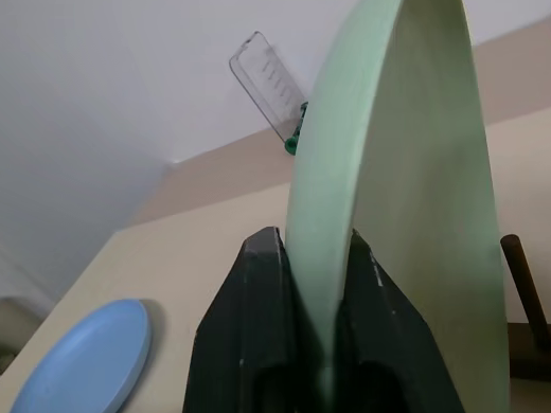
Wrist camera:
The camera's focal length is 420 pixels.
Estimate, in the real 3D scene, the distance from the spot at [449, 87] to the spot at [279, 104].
0.480 metres
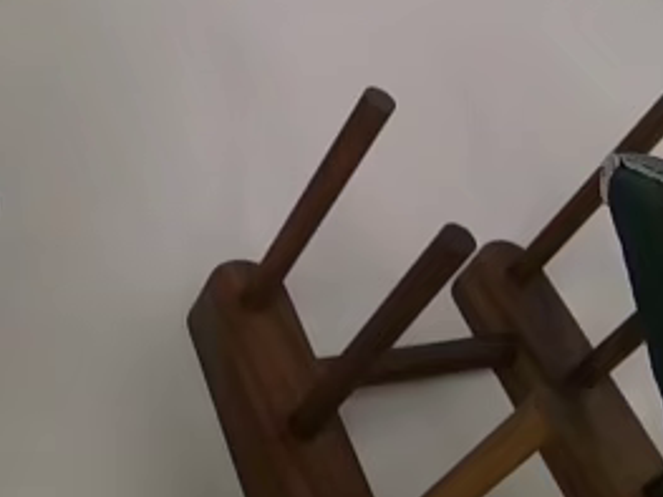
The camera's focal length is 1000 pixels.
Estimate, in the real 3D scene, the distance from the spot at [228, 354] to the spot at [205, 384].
0.014 metres
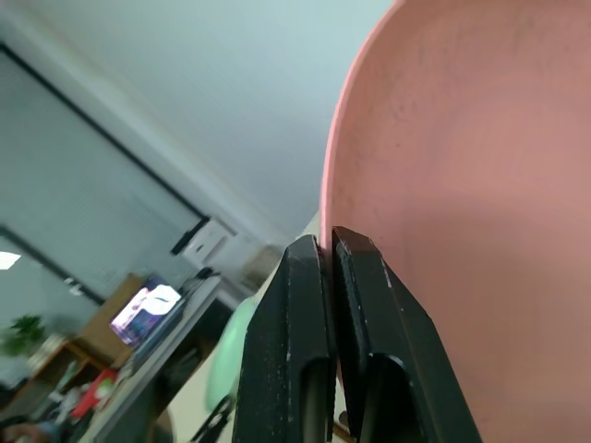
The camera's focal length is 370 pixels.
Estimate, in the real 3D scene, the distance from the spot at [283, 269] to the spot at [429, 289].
0.060 metres
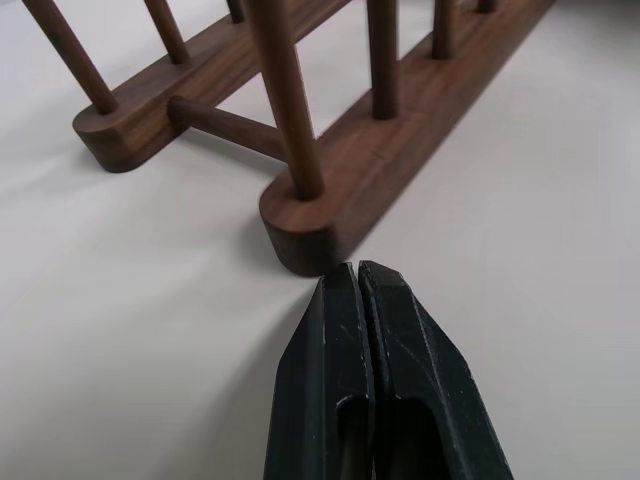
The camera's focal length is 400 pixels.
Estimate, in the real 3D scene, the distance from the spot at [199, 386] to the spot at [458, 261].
0.070 metres
